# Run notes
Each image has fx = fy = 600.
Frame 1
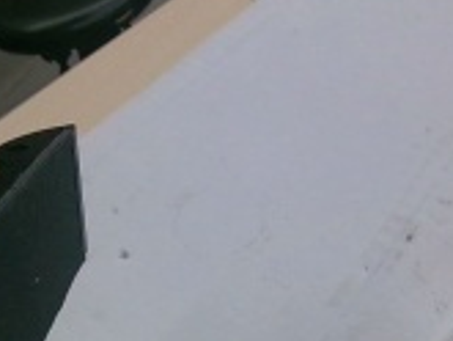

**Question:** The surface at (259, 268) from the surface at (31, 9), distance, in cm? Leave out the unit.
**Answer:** 82.4

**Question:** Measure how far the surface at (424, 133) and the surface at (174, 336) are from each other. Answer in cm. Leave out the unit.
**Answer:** 19.1

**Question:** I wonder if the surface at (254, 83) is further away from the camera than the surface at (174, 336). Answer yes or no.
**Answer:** yes

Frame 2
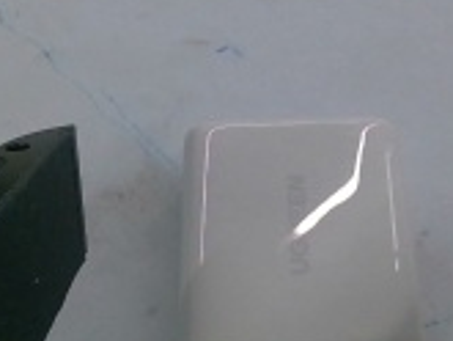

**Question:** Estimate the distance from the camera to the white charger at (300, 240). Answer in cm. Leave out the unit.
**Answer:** 11.8

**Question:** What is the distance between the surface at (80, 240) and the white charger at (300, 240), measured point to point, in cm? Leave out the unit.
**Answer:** 4.2

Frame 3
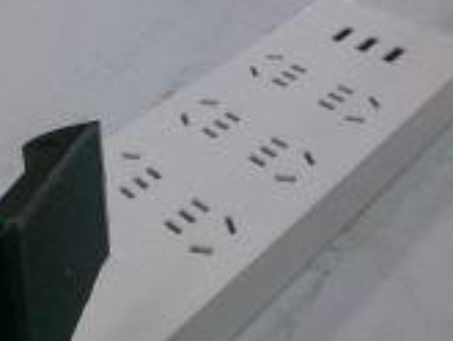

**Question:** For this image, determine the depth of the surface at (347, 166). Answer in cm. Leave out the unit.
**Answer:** 21.8

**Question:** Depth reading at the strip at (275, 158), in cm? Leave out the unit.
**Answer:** 22.4

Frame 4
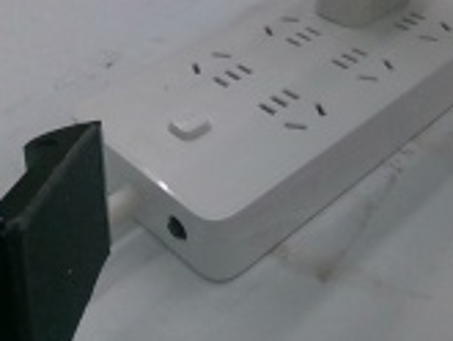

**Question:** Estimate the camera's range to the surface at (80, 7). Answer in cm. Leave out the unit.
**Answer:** 35.1

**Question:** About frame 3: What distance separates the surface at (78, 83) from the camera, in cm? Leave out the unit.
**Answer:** 32.4

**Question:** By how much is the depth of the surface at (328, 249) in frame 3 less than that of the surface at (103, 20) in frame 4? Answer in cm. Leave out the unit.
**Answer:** 11.0

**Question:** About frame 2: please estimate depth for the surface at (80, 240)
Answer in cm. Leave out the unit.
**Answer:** 10.7

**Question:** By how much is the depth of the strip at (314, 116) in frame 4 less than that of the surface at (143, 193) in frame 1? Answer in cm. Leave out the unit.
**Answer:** 13.5

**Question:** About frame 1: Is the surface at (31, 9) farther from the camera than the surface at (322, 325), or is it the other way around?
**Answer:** surface at (31, 9)

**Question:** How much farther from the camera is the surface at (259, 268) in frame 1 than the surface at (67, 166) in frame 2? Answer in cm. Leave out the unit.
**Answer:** 20.7

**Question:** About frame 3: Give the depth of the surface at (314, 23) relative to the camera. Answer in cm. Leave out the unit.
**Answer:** 29.0

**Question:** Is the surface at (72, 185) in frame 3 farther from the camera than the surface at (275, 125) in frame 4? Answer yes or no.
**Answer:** no

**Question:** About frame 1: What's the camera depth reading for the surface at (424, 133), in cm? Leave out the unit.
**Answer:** 35.8

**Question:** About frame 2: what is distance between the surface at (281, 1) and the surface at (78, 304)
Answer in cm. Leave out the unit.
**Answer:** 10.2

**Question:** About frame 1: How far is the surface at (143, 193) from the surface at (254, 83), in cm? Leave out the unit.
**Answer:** 11.5

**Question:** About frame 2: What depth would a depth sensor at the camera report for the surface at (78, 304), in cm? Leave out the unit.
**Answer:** 14.2

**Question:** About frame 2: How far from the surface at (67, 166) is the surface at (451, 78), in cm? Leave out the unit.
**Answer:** 11.1

